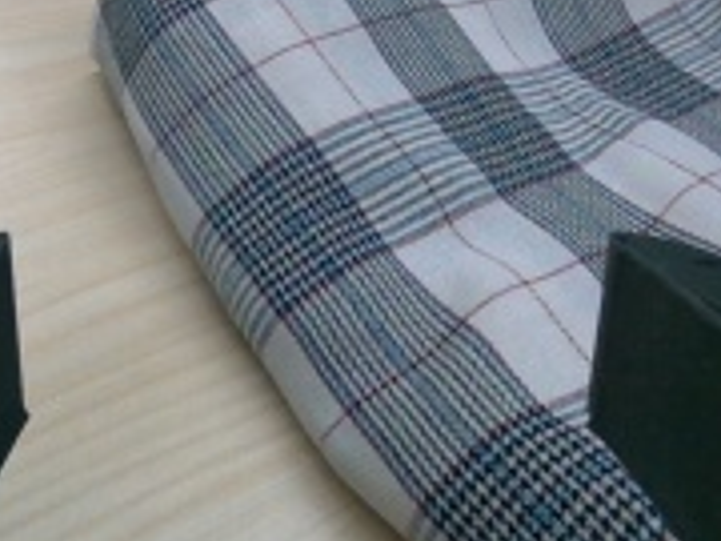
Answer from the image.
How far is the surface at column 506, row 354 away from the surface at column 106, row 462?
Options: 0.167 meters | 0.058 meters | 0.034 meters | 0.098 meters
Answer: 0.098 meters
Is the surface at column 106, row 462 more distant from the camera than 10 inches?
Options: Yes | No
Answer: No
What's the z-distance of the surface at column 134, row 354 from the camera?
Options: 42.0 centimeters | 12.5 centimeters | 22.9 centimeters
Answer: 22.9 centimeters
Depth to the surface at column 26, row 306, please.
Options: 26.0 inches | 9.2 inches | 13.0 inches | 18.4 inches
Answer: 9.2 inches
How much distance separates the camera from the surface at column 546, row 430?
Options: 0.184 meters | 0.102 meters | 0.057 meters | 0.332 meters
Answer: 0.184 meters
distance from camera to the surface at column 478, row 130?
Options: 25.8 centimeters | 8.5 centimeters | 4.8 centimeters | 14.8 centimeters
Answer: 25.8 centimeters
